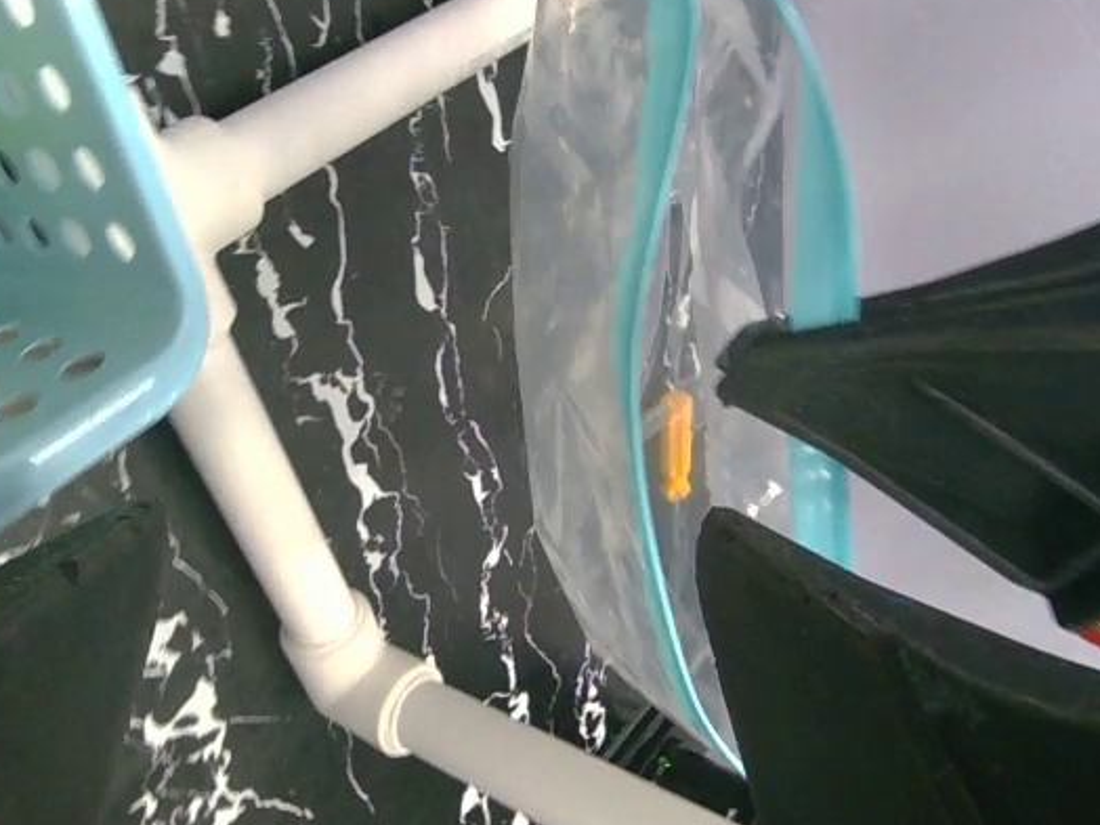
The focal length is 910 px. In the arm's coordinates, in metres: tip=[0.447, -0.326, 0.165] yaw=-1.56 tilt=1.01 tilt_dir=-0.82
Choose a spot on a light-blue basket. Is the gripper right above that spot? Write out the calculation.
Light-blue basket: pixel (3, 351)
Going straight down, the gripper lands at: (17, 388)
Gap right in the picture ≈ -0.024 m
Gap up in the picture ≈ 0.020 m
Picture right, in the arm's axes = (cos(yaw), sin(yaw)) = (cos(-1.56), sin(-1.56)) = (0.011, -1.000)
Picture up, in the arm's axes = (-sin(yaw), cos(yaw)) = (1.000, 0.011)
Move = gap right · picture right + gap up · picture up = -0.024 · (0.011, -1.000) + 0.020 · (1.000, 0.011) = (0.020, 0.024) m
Target = tip + move = (0.447, -0.326) + (0.020, 0.024) = (0.467, -0.302) m
Length of the move = √(0.020² + 0.024²) = 0.031 m
Lined up (within 0.02 m)? 0.031 ≥ 0.02, so no
